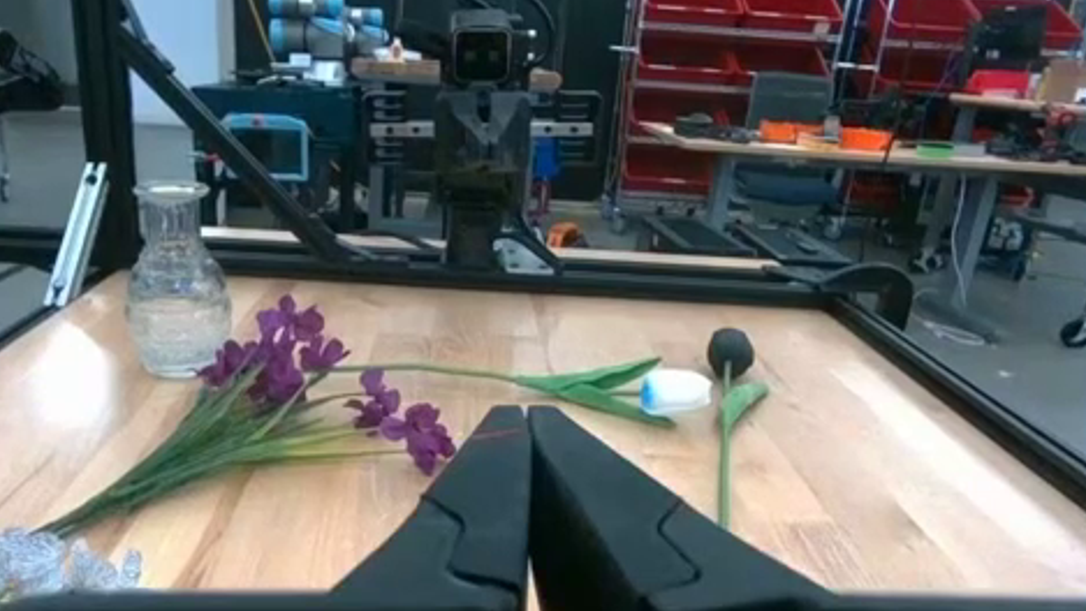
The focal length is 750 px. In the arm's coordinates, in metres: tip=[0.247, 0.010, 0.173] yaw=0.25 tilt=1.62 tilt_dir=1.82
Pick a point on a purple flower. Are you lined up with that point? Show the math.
Purple flower: pixel (323, 355)
Where the gripper would land if lowered vertically: below the picture
Offset right in the picture ~ -0.090 m
Offset up in the picture ~ 0.340 m
Picture right, in the arm's axes = (cos(yaw), sin(yaw)) = (cos(0.25), sin(0.25)) = (0.969, 0.247)
Picture up, in the arm's axes = (-sin(yaw), cos(yaw)) = (-0.247, 0.969)
Move = offset right * picture right + offset up * picture up = -0.090 * (0.969, 0.247) + 0.340 * (-0.247, 0.969) = (-0.171, 0.307) m
New position = tip + move = (0.247, 0.010) + (-0.171, 0.307) = (0.076, 0.317) m
Distance to move = sqrt((-0.171)**2 + 0.307**2) = 0.351 m
Lined up (within 0.02 m)? 0.351 >= 0.02, so no
